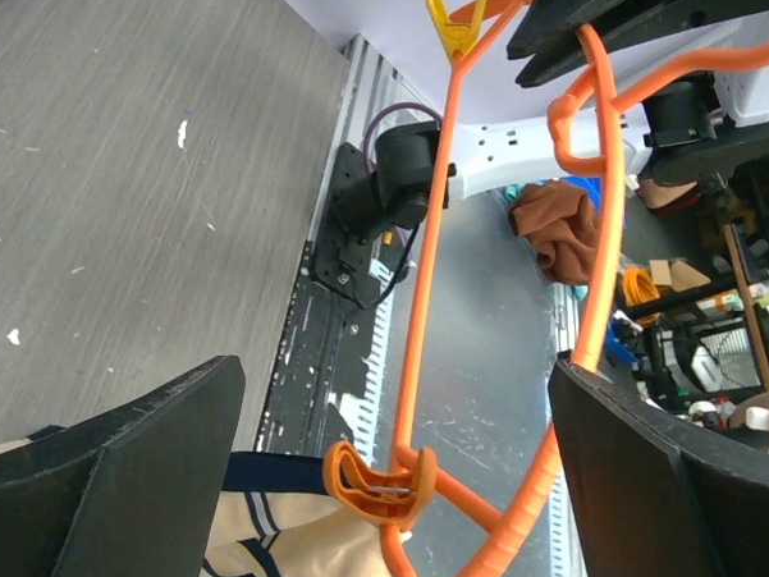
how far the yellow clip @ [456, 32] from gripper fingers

24.4 centimeters.

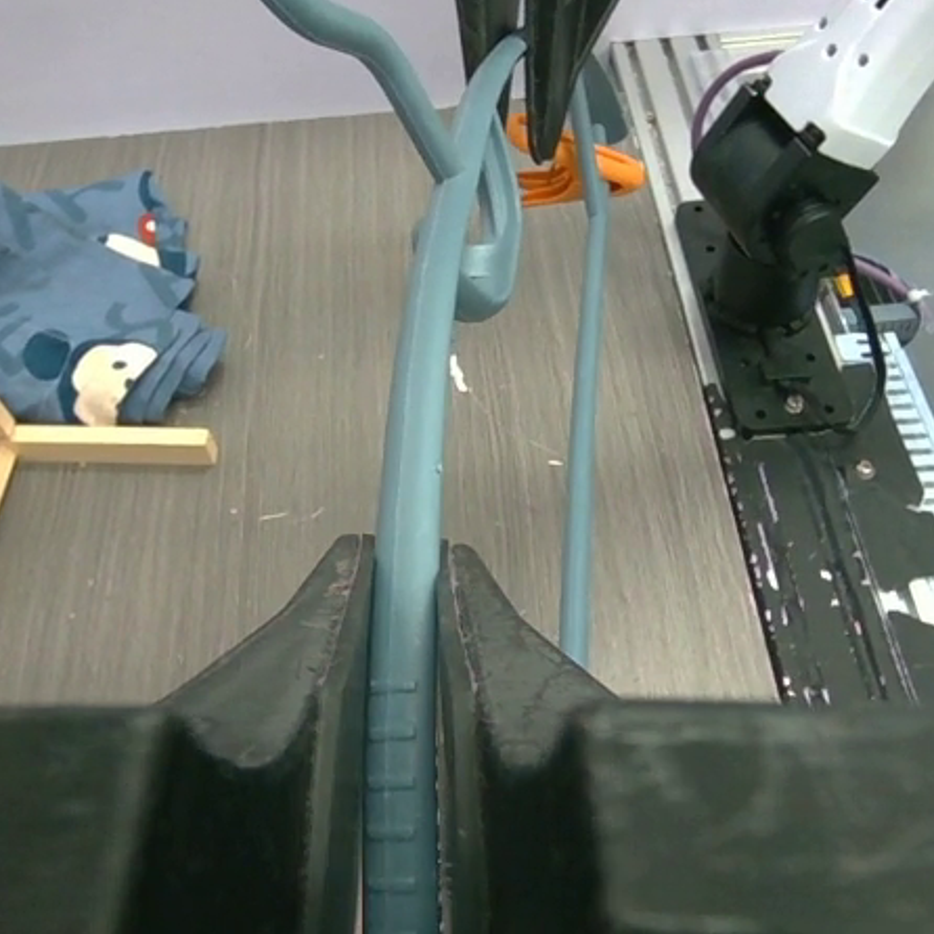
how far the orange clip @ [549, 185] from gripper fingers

21.6 centimeters.

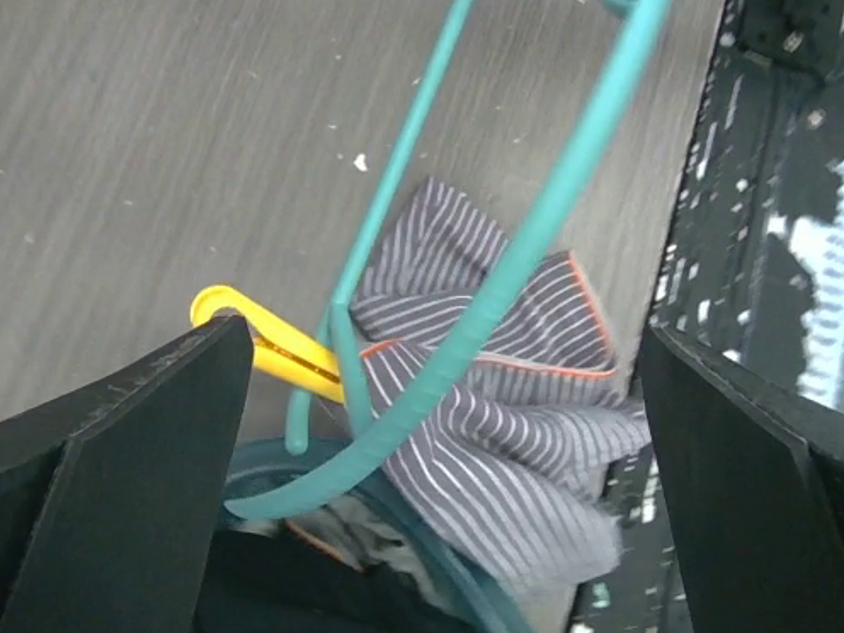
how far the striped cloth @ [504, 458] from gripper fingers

19.4 centimeters.

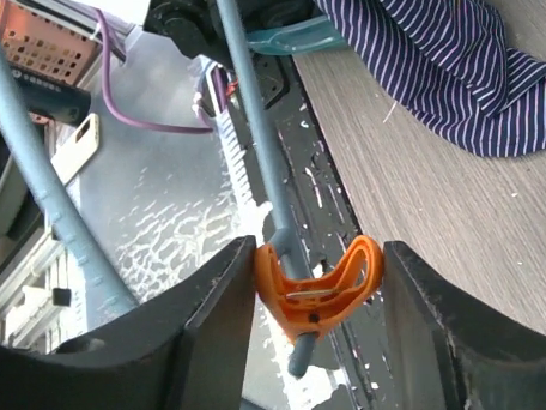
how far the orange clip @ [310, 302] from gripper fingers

1.5 centimeters.

